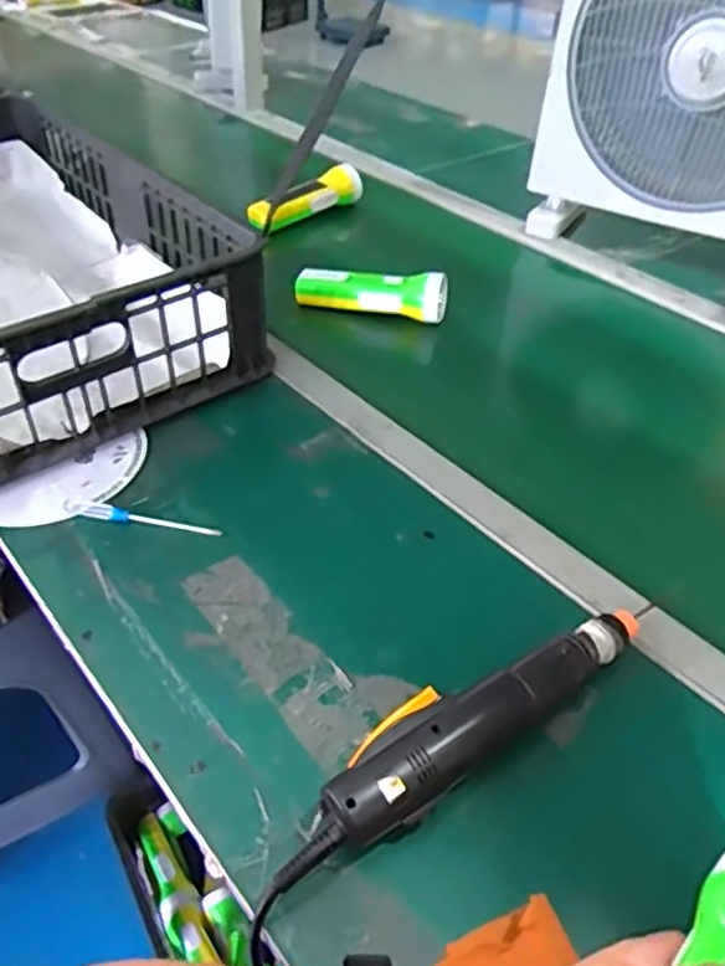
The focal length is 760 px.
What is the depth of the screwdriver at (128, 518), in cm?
61.1
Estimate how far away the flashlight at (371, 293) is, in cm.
87.1
